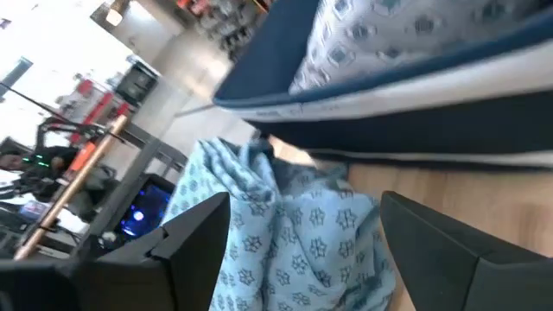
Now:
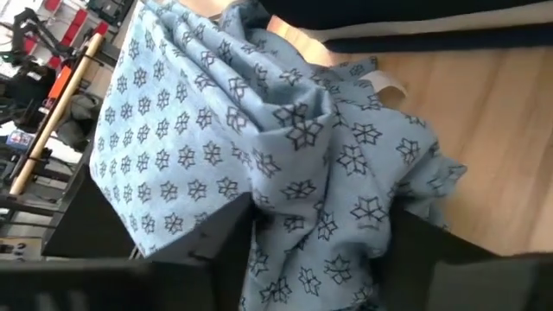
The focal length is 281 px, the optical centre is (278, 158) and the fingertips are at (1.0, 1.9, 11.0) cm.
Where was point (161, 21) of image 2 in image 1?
[207, 154]
